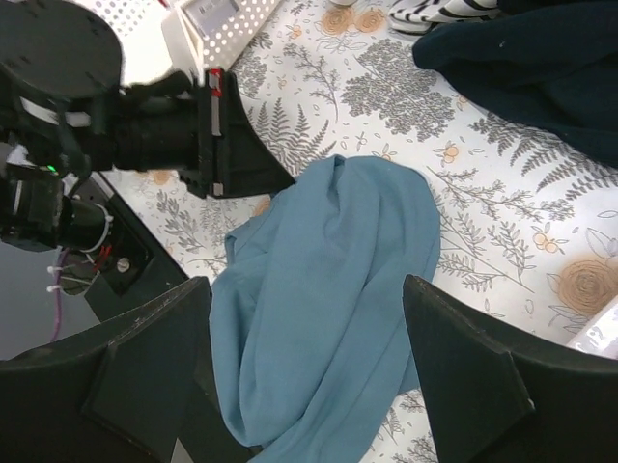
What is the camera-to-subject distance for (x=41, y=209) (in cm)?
39.3

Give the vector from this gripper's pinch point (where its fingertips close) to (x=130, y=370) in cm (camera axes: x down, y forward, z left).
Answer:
(1.1, -6.5, 3.8)

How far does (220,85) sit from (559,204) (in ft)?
0.92

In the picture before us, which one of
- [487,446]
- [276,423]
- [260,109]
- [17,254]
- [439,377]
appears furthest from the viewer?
[17,254]

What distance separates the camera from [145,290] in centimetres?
45.7

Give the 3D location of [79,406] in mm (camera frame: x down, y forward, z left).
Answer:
(30, 66, 40)

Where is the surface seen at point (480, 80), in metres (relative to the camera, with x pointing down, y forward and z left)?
(-0.137, 0.330, -0.150)

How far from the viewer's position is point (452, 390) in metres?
0.10

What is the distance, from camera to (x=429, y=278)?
0.30 metres

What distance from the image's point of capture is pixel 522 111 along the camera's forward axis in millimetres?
316

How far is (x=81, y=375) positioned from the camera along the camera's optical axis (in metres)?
0.07

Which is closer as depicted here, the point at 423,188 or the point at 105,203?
the point at 423,188

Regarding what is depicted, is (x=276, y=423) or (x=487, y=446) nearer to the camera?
(x=487, y=446)

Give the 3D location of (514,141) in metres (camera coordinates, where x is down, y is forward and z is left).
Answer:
(-0.081, 0.324, -0.176)

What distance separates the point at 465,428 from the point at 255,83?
0.44 meters

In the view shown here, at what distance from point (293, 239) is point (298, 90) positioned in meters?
0.19

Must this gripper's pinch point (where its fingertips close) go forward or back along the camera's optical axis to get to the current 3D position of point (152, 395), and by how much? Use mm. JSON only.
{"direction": "back", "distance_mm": 55}

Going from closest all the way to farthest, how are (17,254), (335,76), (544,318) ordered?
1. (544,318)
2. (335,76)
3. (17,254)

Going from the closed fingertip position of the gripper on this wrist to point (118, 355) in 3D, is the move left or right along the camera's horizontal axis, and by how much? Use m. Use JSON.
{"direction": "left", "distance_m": 0.038}

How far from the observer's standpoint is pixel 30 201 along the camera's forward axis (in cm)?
38.5

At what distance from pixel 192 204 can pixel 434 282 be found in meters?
0.29

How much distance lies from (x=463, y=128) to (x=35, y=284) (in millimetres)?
596

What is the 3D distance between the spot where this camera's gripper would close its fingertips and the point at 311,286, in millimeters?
189

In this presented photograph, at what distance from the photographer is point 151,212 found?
479mm

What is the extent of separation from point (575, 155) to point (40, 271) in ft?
2.17

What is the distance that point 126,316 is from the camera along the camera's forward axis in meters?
0.10

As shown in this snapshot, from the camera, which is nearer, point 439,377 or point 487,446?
point 487,446
